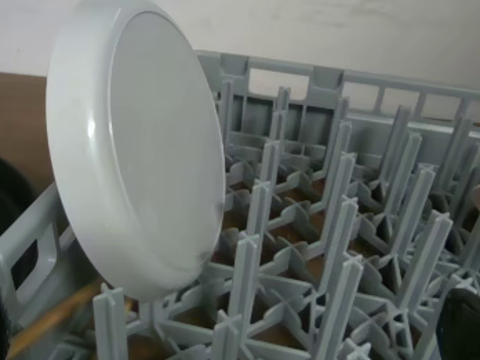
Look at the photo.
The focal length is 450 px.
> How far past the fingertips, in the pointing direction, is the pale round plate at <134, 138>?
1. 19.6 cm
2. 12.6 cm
2
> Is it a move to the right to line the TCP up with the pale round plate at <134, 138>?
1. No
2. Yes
1
